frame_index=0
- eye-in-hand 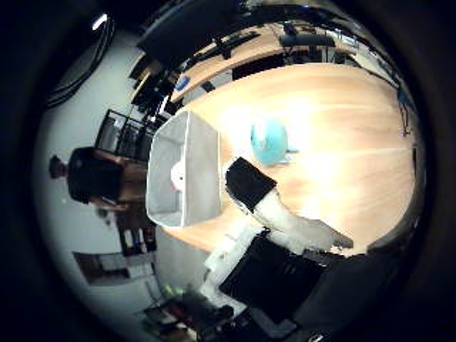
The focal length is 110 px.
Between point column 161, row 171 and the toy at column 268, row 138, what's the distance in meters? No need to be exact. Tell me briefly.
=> That's roughly 0.41 m.
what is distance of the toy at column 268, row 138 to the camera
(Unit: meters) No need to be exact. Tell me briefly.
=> 0.20 m or so.
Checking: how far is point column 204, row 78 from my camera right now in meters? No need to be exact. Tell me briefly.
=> It's about 0.49 m away.
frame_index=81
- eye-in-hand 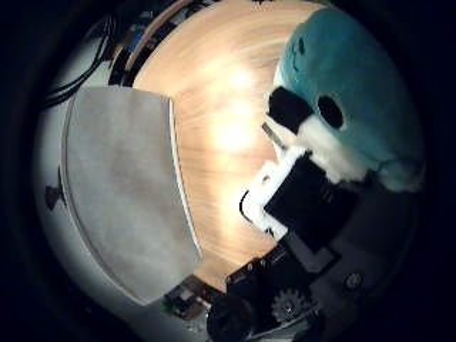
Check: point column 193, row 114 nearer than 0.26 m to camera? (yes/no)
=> Yes.
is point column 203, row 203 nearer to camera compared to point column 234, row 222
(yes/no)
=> No.
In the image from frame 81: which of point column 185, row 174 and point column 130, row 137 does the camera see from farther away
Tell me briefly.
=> It would be point column 185, row 174.
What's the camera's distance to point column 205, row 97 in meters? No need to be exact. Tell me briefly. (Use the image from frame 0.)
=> The camera is 0.53 m from point column 205, row 97.
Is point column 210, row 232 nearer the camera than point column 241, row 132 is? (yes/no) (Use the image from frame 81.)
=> No.
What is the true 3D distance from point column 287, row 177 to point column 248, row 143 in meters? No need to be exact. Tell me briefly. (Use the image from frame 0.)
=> Just about 0.16 m.
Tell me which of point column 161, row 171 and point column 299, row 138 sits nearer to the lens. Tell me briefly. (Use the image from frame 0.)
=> Point column 299, row 138, by the look of it.
